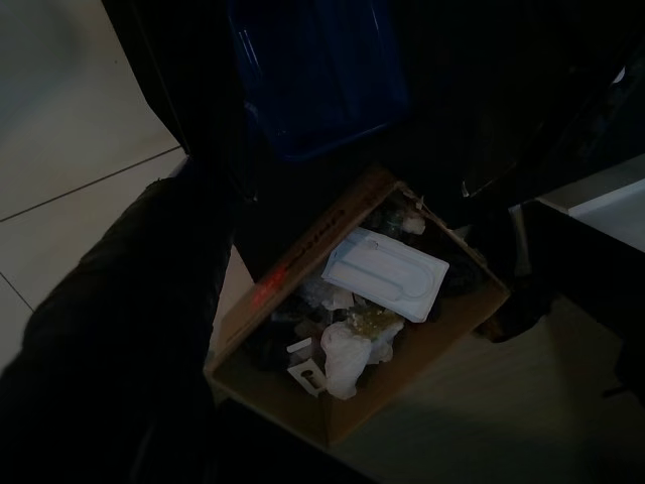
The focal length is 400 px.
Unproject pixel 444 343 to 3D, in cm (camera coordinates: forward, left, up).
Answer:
(65.3, -19.6, -15.5)

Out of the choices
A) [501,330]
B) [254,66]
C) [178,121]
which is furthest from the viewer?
[501,330]

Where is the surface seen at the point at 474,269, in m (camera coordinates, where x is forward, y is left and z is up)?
(0.606, -0.226, -0.033)

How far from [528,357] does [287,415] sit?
1.742 ft

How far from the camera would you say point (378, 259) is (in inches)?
23.29

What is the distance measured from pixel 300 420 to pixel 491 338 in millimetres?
378

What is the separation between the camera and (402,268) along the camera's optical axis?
59.0 cm

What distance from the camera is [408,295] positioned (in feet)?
1.919

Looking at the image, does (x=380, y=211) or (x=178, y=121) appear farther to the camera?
(x=380, y=211)

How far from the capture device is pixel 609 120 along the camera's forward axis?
27.02 inches

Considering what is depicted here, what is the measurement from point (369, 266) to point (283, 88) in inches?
11.56

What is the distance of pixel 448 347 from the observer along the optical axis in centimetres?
64.3

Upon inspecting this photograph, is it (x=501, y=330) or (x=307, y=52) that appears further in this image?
(x=501, y=330)

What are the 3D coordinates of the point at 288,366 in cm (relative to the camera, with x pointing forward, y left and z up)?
(70.0, 6.2, -20.7)

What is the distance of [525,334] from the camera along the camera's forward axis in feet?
2.733

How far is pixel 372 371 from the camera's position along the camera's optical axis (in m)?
0.719

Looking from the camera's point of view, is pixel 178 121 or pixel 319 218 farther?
pixel 319 218

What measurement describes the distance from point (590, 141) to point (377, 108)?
0.390 metres

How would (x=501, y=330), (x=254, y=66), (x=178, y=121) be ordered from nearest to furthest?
(x=178, y=121), (x=254, y=66), (x=501, y=330)

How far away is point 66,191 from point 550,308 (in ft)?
2.857

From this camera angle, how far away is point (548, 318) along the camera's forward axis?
82.8 centimetres

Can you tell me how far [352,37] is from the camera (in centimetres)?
58.4

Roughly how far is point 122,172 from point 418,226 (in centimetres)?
47.1
